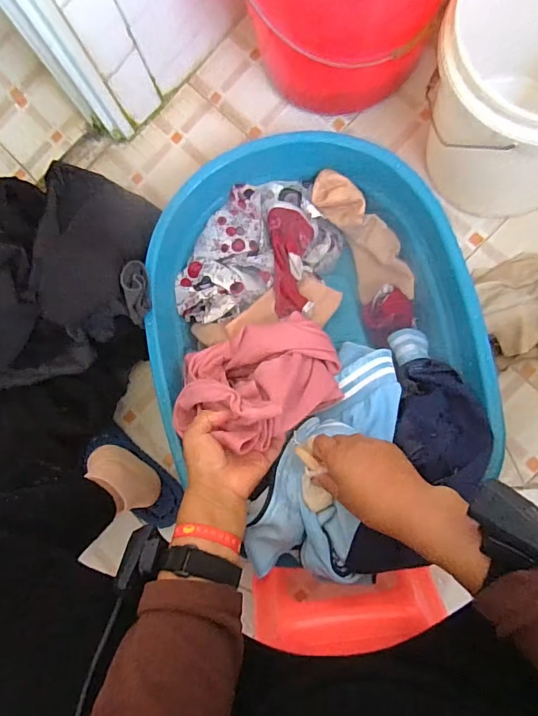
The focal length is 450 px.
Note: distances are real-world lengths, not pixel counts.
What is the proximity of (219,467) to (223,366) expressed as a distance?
195mm

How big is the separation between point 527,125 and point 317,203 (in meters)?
0.255

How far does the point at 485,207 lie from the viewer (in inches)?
28.44

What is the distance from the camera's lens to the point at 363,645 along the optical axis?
44.6 cm

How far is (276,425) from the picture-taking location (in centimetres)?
49.1

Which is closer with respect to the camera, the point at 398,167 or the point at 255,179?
the point at 398,167

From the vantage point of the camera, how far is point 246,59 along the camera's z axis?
81.4cm

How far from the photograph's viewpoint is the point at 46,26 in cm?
60.0

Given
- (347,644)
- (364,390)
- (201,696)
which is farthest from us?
(364,390)

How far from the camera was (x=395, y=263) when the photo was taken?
2.177ft

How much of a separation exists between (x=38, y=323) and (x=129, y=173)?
36.4cm

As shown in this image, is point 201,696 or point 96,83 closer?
point 201,696

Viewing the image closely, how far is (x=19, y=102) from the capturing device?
0.813m

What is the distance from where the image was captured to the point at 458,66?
20.48 inches

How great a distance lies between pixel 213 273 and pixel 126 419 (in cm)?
28.7

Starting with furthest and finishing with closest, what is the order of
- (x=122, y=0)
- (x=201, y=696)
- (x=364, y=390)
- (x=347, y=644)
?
(x=122, y=0), (x=364, y=390), (x=347, y=644), (x=201, y=696)

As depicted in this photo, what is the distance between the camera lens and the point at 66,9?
59.2 cm

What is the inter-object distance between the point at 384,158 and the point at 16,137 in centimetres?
64.3

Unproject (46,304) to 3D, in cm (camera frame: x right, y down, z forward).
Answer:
(-28.8, -6.9, 57.6)

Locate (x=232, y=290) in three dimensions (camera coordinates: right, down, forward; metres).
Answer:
(-0.052, -0.096, 0.650)

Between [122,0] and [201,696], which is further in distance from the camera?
[122,0]

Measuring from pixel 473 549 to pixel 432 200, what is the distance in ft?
1.411

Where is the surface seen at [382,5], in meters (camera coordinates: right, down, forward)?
(0.136, -0.424, 0.577)
